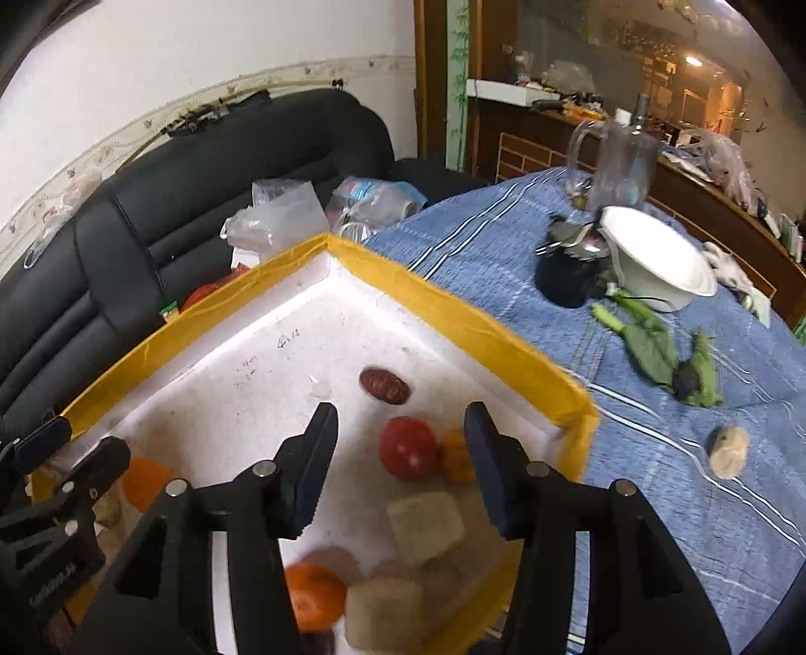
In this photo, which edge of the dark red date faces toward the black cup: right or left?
Right
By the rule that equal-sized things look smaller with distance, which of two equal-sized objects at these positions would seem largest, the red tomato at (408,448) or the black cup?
The red tomato
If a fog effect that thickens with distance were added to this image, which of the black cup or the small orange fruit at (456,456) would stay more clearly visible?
The small orange fruit
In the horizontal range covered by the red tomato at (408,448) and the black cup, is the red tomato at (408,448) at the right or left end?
Left
